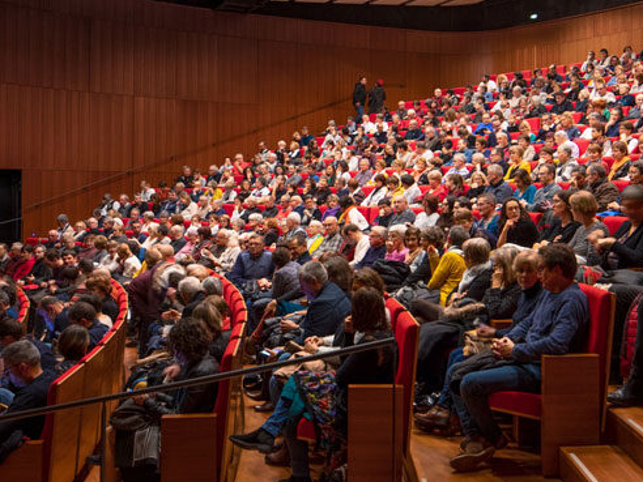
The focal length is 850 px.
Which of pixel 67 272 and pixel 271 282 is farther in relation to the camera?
pixel 67 272

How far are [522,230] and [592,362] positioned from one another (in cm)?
162

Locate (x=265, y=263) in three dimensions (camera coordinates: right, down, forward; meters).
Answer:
(-0.36, 0.14, 5.75)

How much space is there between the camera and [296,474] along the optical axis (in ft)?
9.97

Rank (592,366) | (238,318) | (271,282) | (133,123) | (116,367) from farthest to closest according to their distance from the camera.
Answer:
1. (133,123)
2. (271,282)
3. (116,367)
4. (238,318)
5. (592,366)

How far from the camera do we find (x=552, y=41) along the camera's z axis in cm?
1357

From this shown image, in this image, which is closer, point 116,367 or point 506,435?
point 506,435

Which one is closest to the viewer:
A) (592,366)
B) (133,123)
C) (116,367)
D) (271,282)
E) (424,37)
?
(592,366)

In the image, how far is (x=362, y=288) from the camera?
2.96 meters

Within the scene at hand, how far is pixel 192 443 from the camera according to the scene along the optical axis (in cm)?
291

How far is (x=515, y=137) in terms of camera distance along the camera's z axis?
8.30 meters

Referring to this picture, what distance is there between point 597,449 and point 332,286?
1.40m

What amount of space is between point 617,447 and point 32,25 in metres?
10.5

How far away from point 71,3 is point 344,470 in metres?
10.4

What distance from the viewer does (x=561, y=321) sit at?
9.18ft

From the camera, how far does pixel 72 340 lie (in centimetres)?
358

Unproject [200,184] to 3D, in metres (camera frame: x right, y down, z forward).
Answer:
(-1.64, -0.79, 11.91)

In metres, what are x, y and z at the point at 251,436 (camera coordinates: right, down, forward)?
(-0.28, 0.80, 3.61)

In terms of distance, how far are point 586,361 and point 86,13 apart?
35.1 feet

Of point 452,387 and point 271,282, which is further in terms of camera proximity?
point 271,282

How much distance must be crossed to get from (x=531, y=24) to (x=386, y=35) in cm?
249

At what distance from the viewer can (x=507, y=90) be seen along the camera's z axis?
1113 cm

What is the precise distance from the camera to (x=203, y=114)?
13.1m
